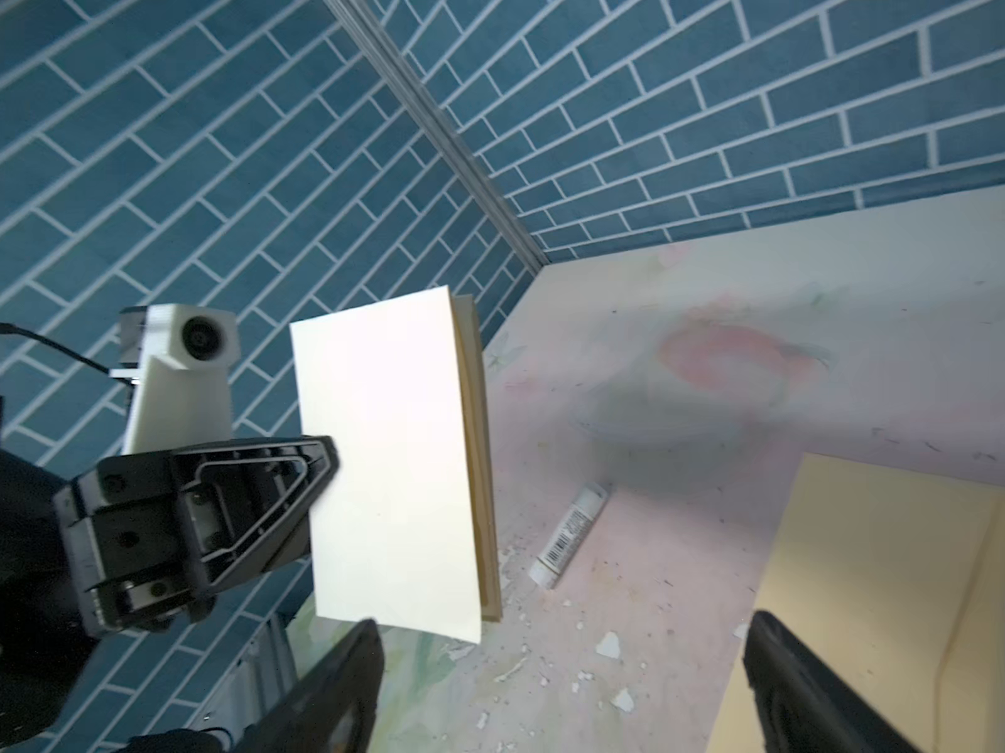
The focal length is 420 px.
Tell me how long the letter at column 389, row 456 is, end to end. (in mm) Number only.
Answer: 130
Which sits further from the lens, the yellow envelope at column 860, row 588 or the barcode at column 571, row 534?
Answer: barcode
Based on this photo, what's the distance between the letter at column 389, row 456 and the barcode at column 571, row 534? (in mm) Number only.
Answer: 238
